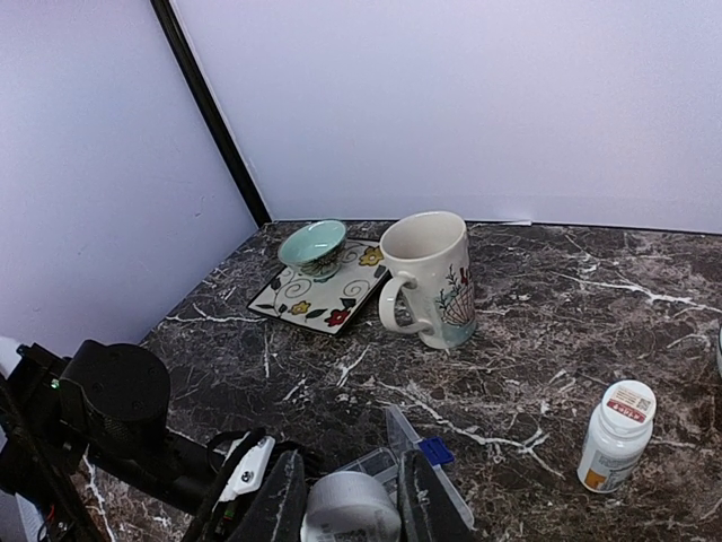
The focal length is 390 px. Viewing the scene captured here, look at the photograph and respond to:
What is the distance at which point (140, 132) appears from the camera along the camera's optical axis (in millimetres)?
712

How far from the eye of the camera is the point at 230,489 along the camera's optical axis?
7.82 inches

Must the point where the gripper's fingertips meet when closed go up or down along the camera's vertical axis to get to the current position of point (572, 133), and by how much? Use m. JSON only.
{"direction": "up", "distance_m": 0.252}

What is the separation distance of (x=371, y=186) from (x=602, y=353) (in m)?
0.530

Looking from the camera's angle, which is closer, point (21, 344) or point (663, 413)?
point (21, 344)

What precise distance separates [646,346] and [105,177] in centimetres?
92.2

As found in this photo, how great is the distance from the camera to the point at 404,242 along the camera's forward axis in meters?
0.427

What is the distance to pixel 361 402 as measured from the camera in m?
0.419

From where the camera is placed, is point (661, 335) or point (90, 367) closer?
point (90, 367)

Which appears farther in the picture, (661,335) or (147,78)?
(147,78)

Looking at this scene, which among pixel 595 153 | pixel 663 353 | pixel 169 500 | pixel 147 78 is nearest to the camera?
pixel 169 500

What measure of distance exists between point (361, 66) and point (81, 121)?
0.554 m

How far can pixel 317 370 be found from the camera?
18.98 inches

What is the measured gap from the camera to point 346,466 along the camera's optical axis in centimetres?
34.0

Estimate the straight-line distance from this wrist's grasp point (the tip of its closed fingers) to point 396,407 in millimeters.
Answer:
321

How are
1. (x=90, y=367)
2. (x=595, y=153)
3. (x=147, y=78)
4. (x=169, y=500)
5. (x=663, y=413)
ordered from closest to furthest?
(x=90, y=367) < (x=169, y=500) < (x=663, y=413) < (x=595, y=153) < (x=147, y=78)

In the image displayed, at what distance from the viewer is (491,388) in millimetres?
373

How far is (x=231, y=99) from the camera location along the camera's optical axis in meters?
0.796

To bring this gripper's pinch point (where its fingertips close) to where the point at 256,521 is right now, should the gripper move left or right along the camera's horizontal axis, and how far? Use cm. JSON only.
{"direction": "left", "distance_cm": 1.8}

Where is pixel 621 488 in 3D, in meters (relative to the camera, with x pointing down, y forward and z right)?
(0.182, 0.235, 0.228)

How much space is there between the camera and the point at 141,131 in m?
0.714

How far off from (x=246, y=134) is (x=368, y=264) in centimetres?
46.7

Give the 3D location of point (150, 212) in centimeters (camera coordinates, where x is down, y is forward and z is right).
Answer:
(-12.7, 75.4, -43.2)

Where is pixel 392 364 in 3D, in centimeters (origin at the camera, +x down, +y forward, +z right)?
(10.9, 45.0, 4.9)

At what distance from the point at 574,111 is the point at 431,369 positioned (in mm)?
408

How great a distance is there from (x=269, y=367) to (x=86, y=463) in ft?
1.146

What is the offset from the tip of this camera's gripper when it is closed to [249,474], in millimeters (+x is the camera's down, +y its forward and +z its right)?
(64, 103, -58)
